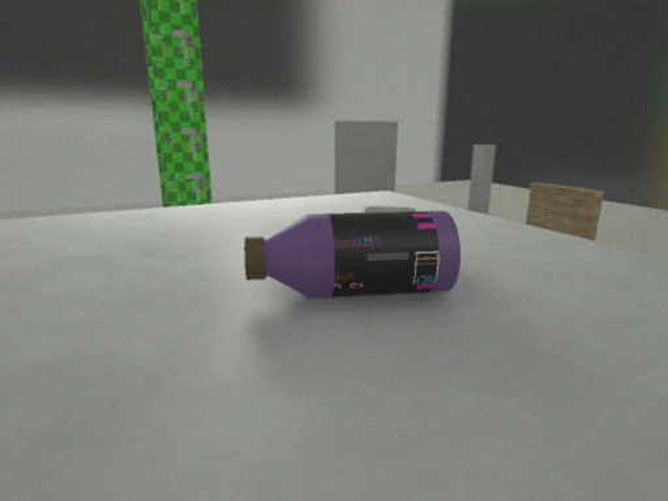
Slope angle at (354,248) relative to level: 65 degrees
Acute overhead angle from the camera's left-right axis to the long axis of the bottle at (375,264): 8 degrees
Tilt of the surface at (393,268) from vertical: 3 degrees
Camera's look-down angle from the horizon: 16 degrees
